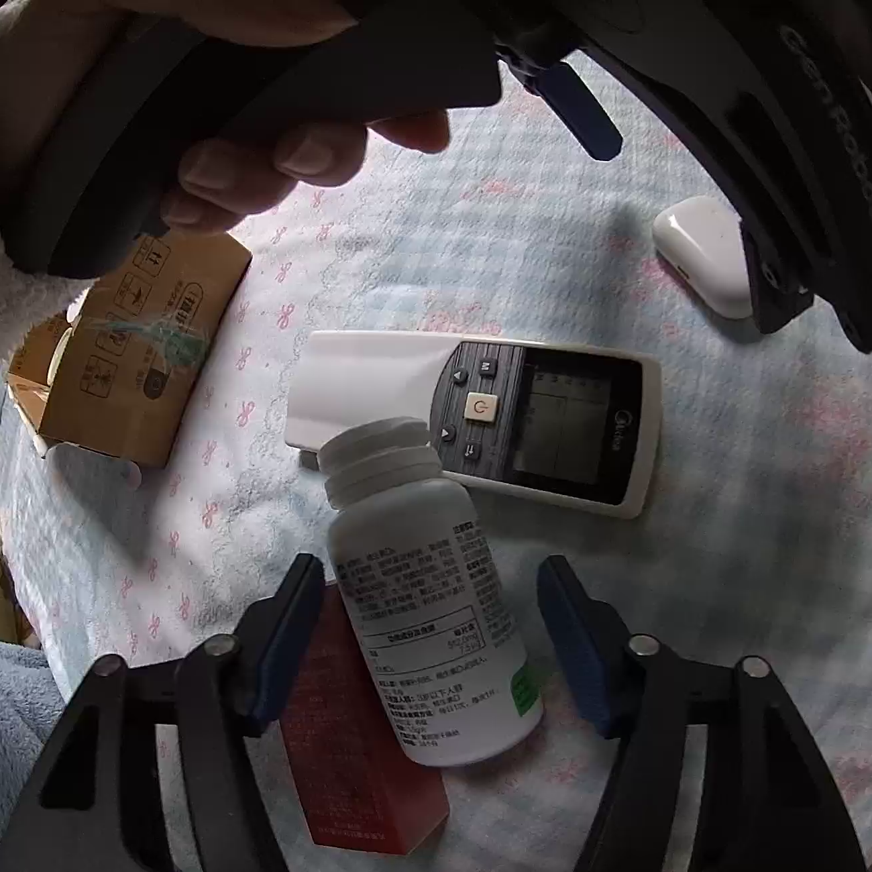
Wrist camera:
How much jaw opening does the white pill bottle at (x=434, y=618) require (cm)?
4.2cm
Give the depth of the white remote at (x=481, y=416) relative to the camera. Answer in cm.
13.8cm
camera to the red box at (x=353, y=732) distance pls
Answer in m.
0.104m
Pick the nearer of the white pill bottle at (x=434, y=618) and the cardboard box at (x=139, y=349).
the white pill bottle
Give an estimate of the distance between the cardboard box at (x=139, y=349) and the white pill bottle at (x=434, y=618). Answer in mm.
219mm
